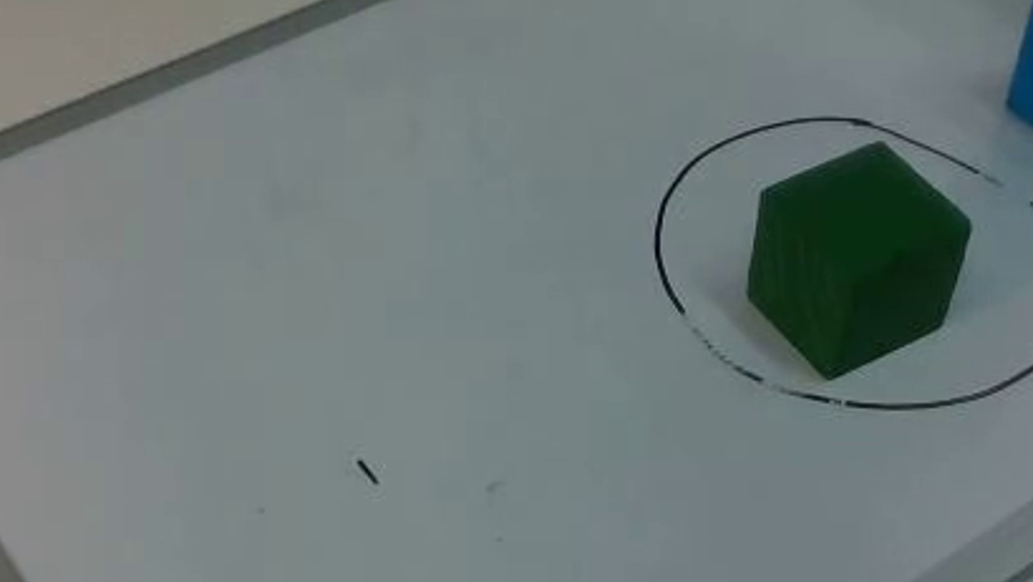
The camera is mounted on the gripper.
| the green cube at (857, 240) width, estimated | 6.7 cm |
| the green cube at (857, 240) / the drawn circle at (1026, 298) distance | 8.9 cm |
